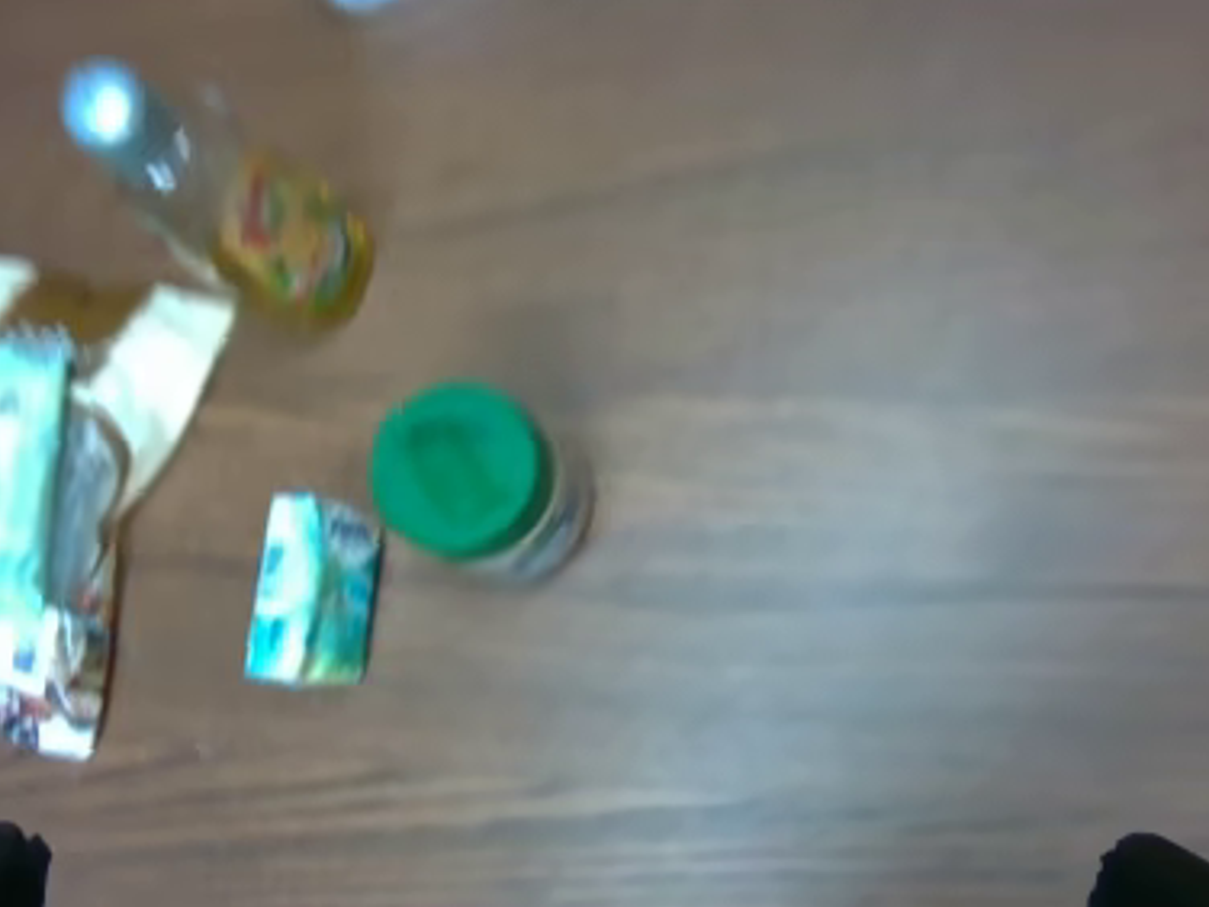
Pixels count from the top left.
1. Between the yellow bottle at column 236, row 201 and the green-lidded jar at column 471, row 480, which has the smaller pixel column number, counting from the image's left edge: the yellow bottle at column 236, row 201 or the green-lidded jar at column 471, row 480?
the yellow bottle
2. To move the view from the green-lidded jar at column 471, row 480 over to the yellow bottle at column 236, row 201, should the camera pan right or left?
left
3. Treated as a south-up map, would the green-lidded jar at column 471, row 480 lie to the north of the yellow bottle at column 236, row 201?
yes
